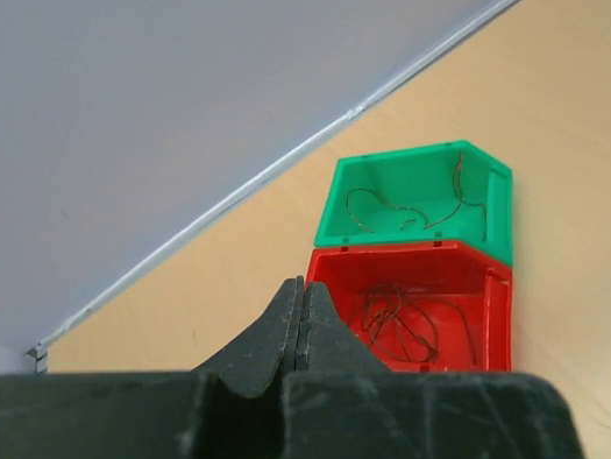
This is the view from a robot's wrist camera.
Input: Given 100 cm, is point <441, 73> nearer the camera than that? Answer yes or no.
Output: yes
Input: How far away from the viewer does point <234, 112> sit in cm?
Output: ~62.6 cm
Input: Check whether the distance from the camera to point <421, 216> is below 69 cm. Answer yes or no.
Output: yes
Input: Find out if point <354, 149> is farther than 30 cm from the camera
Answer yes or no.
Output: yes
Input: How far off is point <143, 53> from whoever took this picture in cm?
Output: ~53.8 cm
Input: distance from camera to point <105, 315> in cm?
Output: ~65.6 cm
